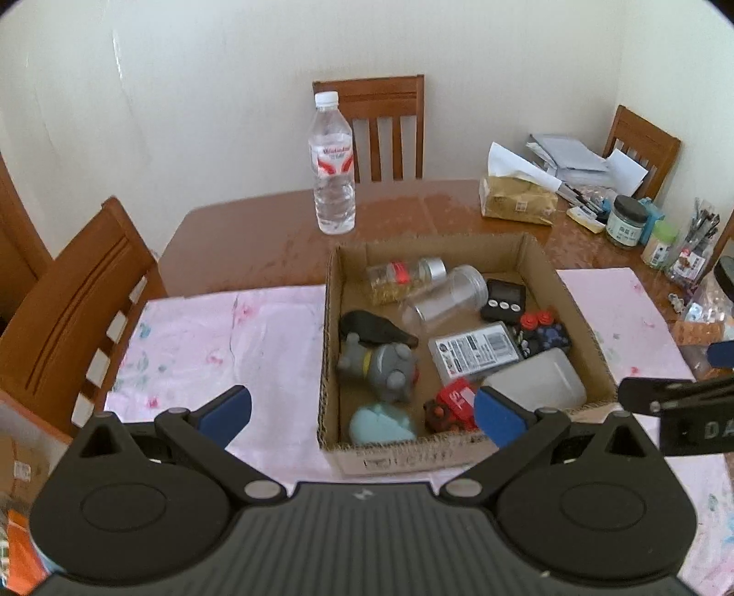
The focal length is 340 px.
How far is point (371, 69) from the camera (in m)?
0.974
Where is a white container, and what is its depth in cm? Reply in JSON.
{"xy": [541, 381], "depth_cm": 26.6}
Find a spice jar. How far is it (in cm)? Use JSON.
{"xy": [393, 280], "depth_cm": 37.0}
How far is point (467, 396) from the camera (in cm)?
27.9
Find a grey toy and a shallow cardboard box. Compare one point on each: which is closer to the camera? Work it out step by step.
Grey toy: pixel (388, 369), depth ~ 29.0 cm
Shallow cardboard box: pixel (510, 257), depth ~ 41.5 cm
Depths: 29.0 < 41.5
Answer: grey toy
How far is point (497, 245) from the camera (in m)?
0.402
